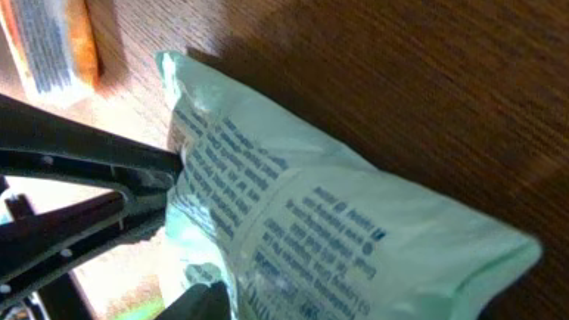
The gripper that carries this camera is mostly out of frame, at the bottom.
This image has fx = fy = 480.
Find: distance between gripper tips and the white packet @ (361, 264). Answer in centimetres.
2.4 cm

